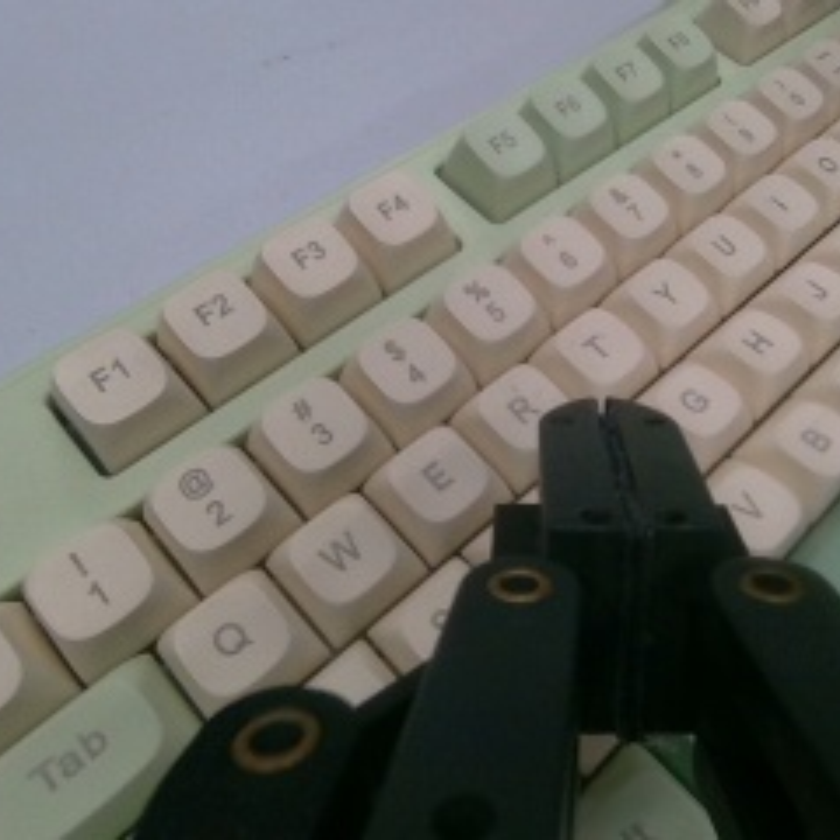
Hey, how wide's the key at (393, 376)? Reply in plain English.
The key at (393, 376): about 17 millimeters.

